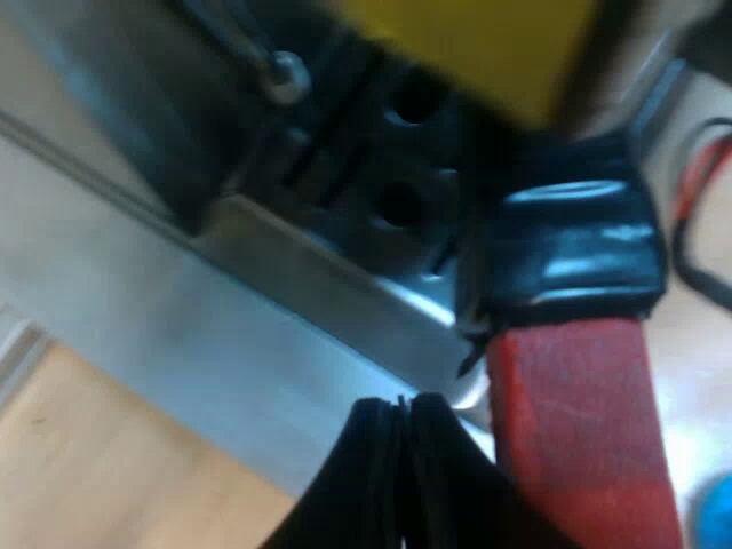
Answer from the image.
**Question:** Of the surface at column 253, row 469 and the surface at column 9, row 466, which has the smaller depth? Answer in a sentence.
**Answer:** Of the two, the surface at column 253, row 469 and the surface at column 9, row 466, the one nearest the camera is the surface at column 253, row 469.

**Question:** What's the depth to the machine seen at column 286, row 308? Answer in a sentence.
**Answer:** From the look of it, the machine seen at column 286, row 308 is 247 millimeters from the camera.

**Question:** The surface at column 304, row 50 is how far from the camera? Answer in a sentence.
**Answer:** The surface at column 304, row 50 sits 254 millimeters from the camera.

**Question:** Is the distance from the camera to the surface at column 219, row 196 smaller than the distance from the camera to the surface at column 687, row 126?
**Answer:** Yes

**Question:** Estimate the distance that separates the surface at column 687, row 126 and the machine seen at column 286, row 308. Answer in a sentence.
**Answer:** distance from the surface at column 687, row 126 to the machine seen at column 286, row 308 is roughly 200 millimeters

**Question:** From the camera's point of view, is the surface at column 255, row 443 or the surface at column 57, row 347 farther away? Answer in a sentence.
**Answer:** Looking at the surface at column 57, row 347 and the surface at column 255, row 443, the one further back is the surface at column 57, row 347.

